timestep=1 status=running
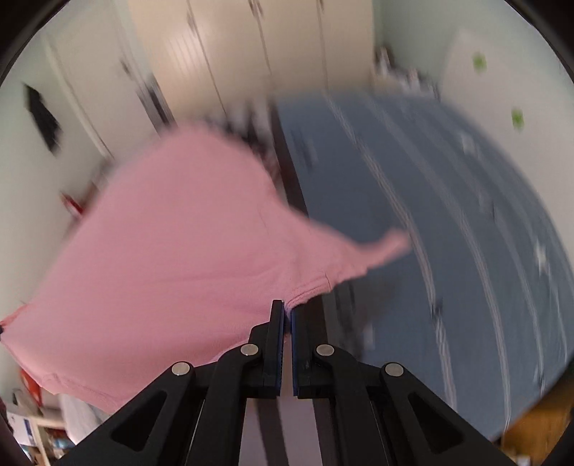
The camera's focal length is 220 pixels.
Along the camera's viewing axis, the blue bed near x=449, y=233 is 458 millimeters out.
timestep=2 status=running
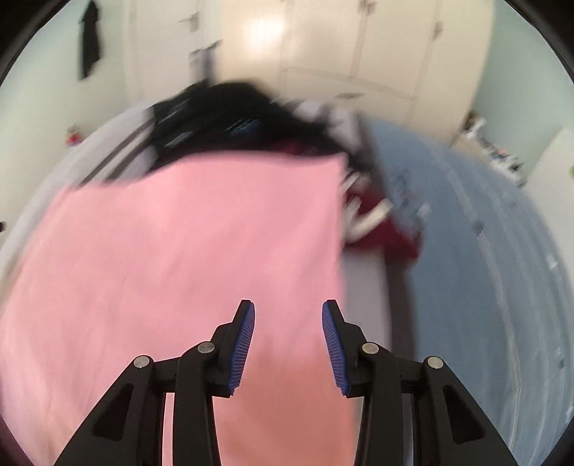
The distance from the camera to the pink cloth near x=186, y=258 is 236 millimeters.
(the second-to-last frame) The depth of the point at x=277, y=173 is 624 millimeters.
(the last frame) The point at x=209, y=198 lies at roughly 270 millimeters from the camera.
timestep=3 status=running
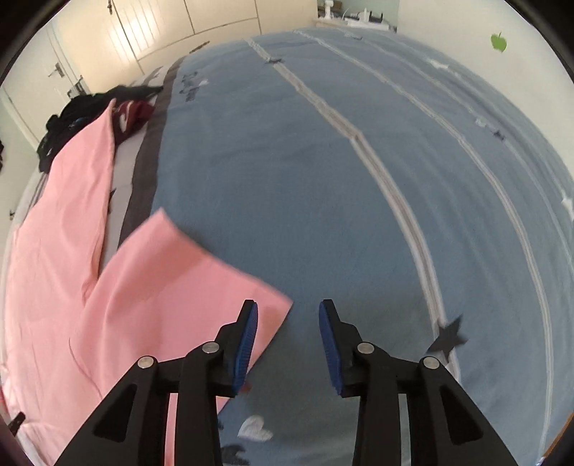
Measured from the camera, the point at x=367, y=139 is 232 millimeters away.
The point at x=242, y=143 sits 236 millimeters from the camera.
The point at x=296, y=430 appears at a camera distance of 117 millimeters.
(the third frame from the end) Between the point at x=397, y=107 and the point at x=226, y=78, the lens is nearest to the point at x=397, y=107.
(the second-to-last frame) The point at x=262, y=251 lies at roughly 248 millimeters from the camera.
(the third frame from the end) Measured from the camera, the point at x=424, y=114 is 749 millimeters away.
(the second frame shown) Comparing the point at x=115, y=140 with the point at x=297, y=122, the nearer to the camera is the point at x=297, y=122.
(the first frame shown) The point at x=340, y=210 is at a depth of 530 millimeters.
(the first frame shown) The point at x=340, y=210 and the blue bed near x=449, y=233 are 294 millimeters apart.
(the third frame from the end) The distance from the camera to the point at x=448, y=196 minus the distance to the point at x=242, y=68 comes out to -630 millimeters.
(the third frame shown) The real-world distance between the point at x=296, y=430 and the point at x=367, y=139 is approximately 295 millimeters.
